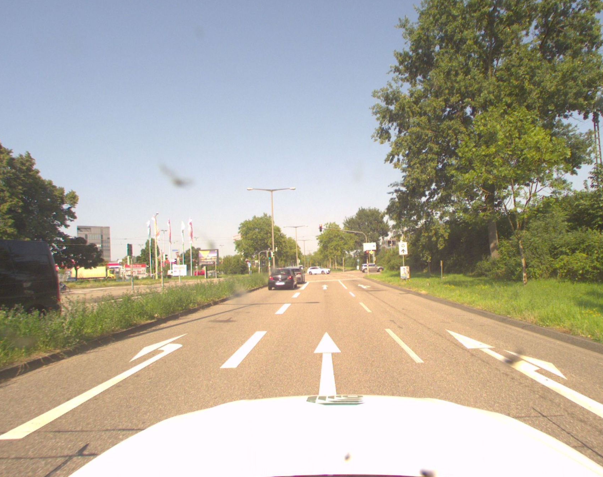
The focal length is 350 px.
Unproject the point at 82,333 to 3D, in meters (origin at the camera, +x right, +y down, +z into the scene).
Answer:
(-4.15, 1.81, 6.90)

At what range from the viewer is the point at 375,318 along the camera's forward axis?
9.72 m

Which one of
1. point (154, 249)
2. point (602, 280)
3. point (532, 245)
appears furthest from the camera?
point (154, 249)

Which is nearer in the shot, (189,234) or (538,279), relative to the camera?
(538,279)

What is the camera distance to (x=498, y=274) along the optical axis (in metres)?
20.9

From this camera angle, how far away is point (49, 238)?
58.1m

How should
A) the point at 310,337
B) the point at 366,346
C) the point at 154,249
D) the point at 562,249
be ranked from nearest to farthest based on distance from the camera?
the point at 366,346, the point at 310,337, the point at 562,249, the point at 154,249

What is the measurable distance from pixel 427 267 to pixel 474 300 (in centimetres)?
2359

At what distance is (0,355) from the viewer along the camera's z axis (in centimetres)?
541

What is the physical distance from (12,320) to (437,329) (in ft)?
27.3

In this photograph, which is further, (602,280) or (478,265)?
(478,265)

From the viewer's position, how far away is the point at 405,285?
2054 centimetres

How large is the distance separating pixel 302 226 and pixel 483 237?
49.6 meters

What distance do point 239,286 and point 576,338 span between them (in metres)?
15.1

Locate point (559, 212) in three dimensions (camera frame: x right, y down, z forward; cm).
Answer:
(1461, -145, 1849)

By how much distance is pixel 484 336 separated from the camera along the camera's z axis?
6859mm

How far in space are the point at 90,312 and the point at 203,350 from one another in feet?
8.66

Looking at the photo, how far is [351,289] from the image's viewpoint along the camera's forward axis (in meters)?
22.7

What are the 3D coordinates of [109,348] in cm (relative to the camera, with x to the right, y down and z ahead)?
(-367, 212, 690)

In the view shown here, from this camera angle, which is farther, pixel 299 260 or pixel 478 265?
pixel 299 260

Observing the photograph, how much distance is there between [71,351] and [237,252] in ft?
235

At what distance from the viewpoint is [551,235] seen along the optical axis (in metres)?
17.9

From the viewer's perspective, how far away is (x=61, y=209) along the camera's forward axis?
63.1 m
